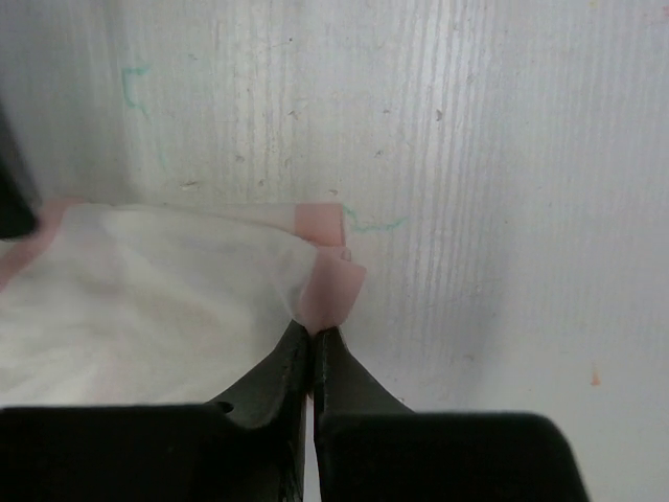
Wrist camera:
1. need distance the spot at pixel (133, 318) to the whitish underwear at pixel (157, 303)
1.1 cm.
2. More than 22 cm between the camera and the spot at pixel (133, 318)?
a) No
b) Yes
a) No
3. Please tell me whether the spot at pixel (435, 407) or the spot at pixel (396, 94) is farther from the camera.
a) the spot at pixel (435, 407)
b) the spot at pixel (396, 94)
a) the spot at pixel (435, 407)
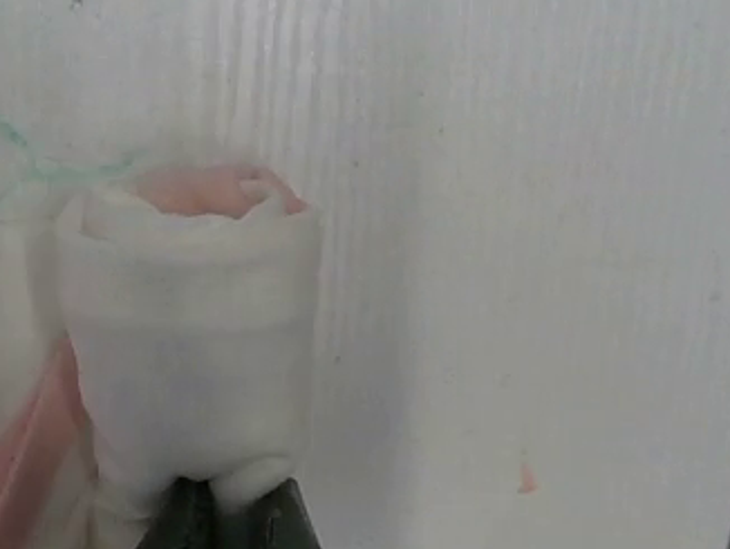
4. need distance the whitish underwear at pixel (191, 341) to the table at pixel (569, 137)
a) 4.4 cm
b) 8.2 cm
b) 8.2 cm
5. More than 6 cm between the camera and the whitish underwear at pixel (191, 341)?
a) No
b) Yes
b) Yes
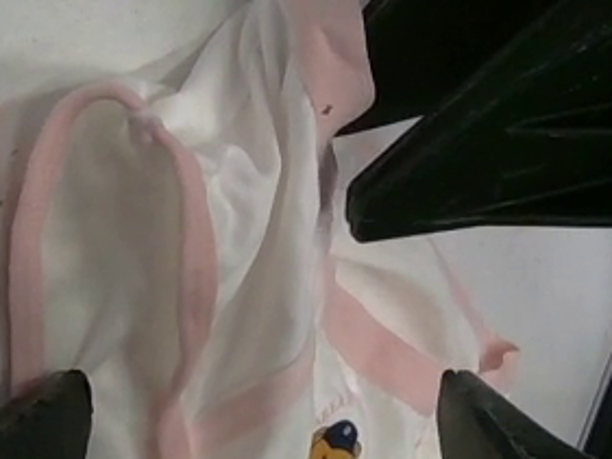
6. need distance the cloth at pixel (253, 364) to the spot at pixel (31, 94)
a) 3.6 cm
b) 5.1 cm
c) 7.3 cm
c) 7.3 cm
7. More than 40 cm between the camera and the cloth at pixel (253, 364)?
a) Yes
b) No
b) No
